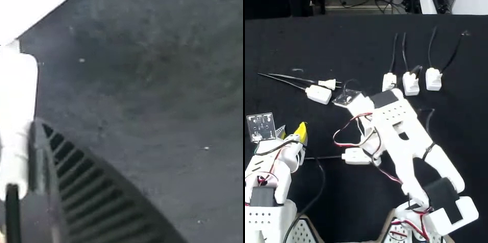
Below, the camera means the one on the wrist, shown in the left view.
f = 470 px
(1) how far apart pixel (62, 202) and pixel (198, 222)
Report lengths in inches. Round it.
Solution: I get 5 inches.
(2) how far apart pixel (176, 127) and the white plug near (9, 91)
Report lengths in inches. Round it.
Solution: I get 3 inches.
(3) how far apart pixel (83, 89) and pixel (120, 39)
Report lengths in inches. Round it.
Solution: I get 1 inch.
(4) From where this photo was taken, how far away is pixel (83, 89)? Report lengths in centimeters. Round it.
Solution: Estimated at 17 centimeters.
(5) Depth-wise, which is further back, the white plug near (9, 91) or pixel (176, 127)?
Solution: That's pixel (176, 127).
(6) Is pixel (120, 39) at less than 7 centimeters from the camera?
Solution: no
